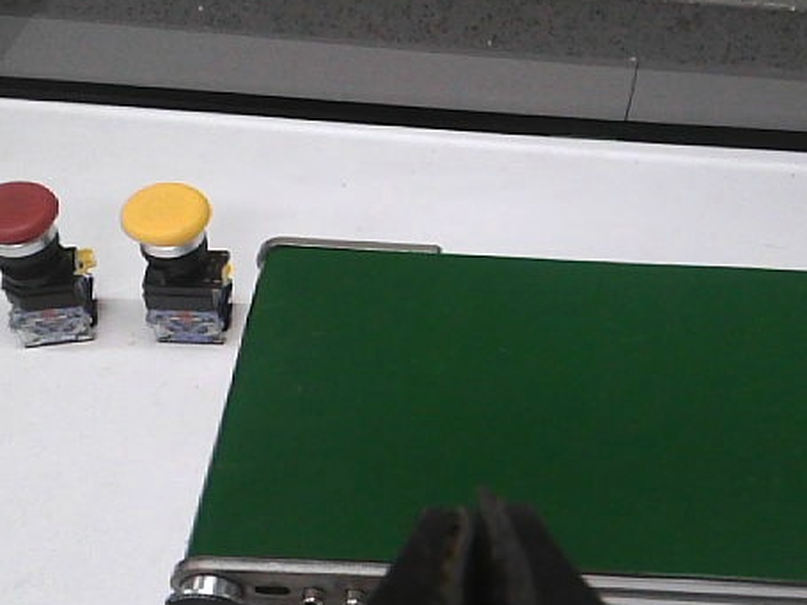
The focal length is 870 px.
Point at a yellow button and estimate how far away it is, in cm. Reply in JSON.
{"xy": [162, 215], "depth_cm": 38.2}
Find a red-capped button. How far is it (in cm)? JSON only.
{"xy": [13, 212], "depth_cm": 37.7}
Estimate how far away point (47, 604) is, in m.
0.343
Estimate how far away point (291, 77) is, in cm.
54.1
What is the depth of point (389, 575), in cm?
9.6
